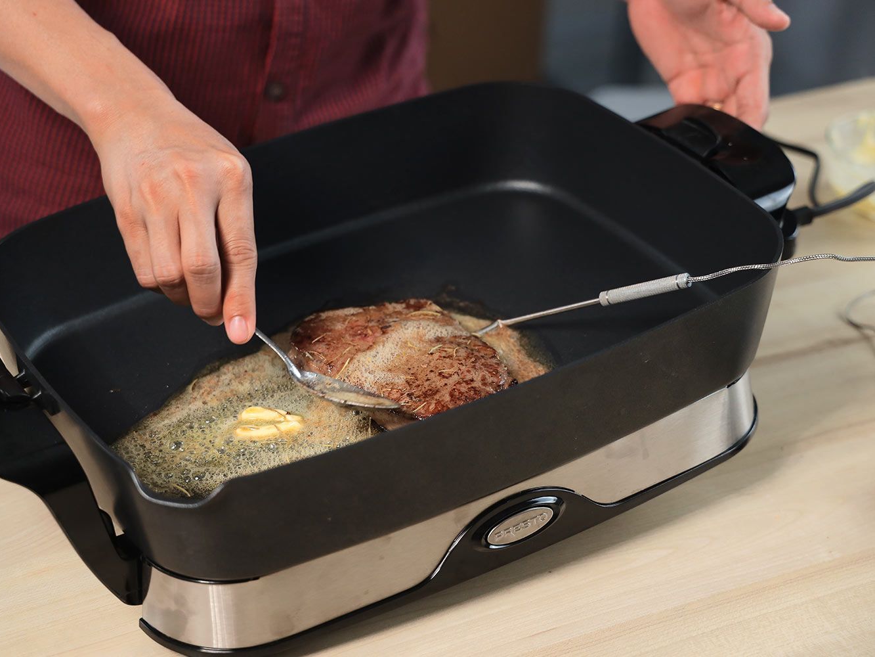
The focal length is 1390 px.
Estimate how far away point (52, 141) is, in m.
0.958
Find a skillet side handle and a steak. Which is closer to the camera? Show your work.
Skillet side handle: at (30, 462), depth ≈ 66.2 cm
Steak: at (400, 355), depth ≈ 82.0 cm
Compare the depths: 66.2 < 82.0
Closer to the camera: skillet side handle
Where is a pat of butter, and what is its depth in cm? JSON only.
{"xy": [262, 426], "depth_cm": 77.3}
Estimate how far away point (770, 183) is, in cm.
83.5
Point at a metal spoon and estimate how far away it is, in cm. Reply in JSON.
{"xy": [329, 384], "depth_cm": 80.3}
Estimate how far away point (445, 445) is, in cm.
66.3
